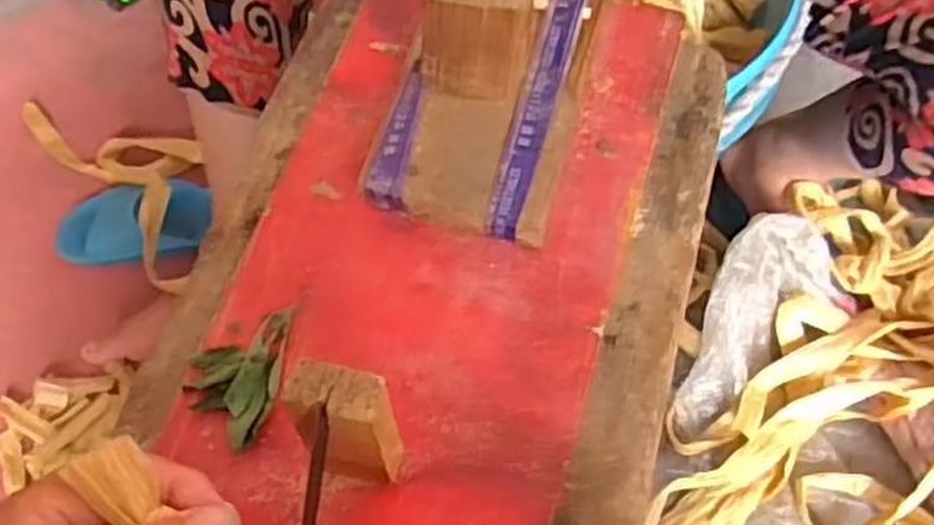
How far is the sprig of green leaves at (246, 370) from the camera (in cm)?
36.0
